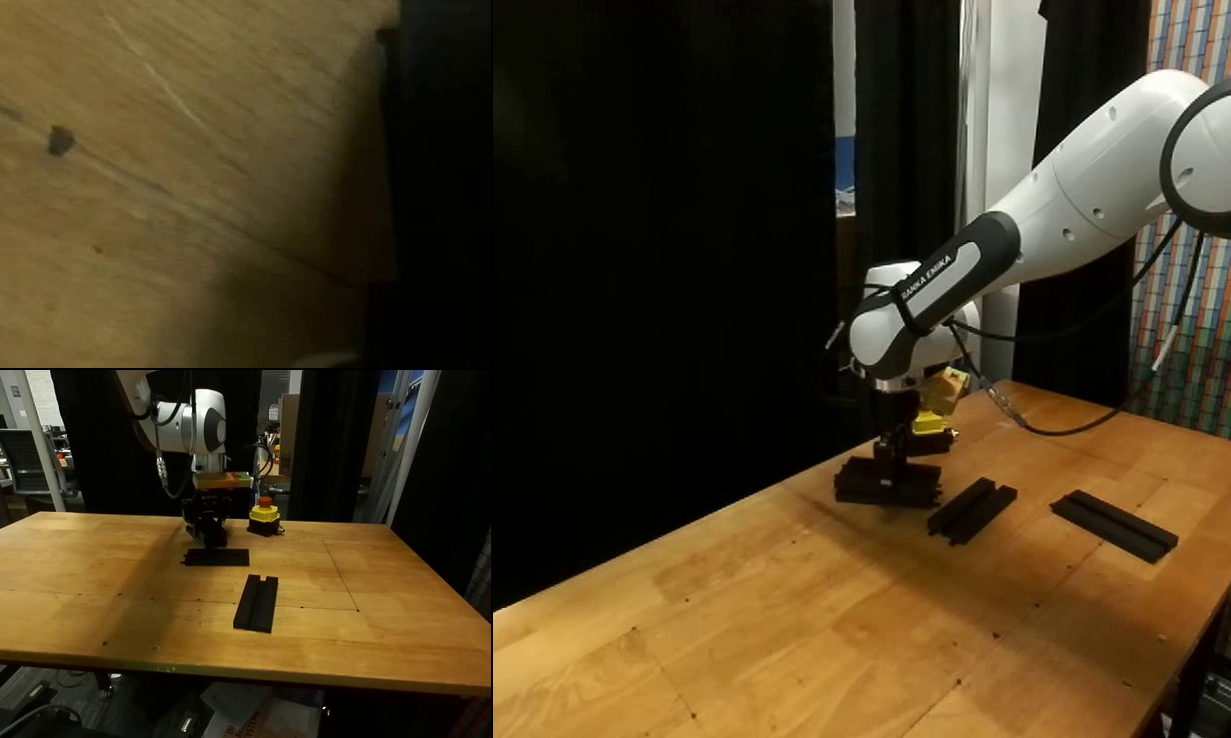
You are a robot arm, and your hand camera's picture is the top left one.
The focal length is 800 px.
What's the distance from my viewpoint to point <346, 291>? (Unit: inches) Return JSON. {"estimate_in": 6.9}
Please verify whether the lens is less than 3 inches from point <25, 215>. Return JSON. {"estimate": false}
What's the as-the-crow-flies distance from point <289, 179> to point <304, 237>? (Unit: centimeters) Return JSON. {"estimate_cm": 1.4}
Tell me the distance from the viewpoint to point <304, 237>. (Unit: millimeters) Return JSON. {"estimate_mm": 173}
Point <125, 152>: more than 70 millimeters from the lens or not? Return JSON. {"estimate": true}
